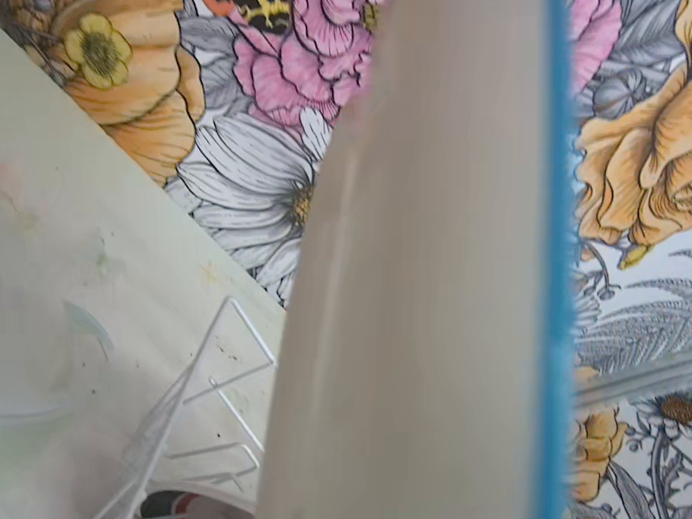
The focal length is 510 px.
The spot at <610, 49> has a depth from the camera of five hundred ten millimetres.
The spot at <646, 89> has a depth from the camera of five hundred forty-four millimetres.
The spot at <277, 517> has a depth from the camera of seventy-three millimetres.
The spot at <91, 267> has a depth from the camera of three hundred ninety-nine millimetres.
